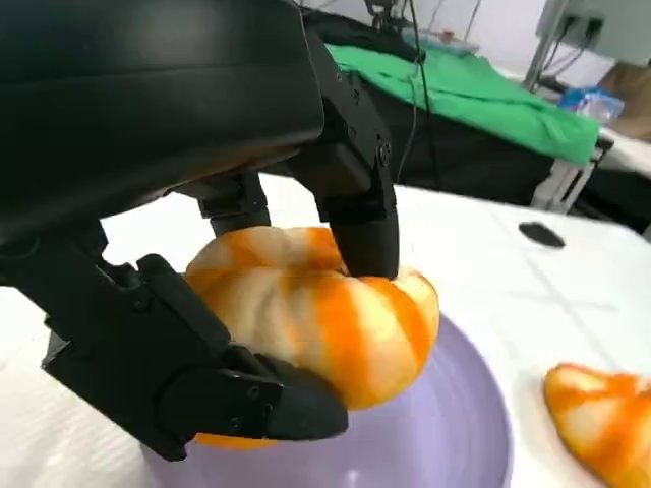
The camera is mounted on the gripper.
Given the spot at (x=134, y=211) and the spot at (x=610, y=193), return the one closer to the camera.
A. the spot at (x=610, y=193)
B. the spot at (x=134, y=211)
B
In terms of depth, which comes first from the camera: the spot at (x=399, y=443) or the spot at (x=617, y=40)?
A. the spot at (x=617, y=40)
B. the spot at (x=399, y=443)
B
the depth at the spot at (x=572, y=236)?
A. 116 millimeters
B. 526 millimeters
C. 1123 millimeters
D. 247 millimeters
B
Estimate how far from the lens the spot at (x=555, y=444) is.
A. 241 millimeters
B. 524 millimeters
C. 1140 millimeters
A
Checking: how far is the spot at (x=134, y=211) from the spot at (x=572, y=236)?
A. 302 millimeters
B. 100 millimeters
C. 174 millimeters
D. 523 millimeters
D
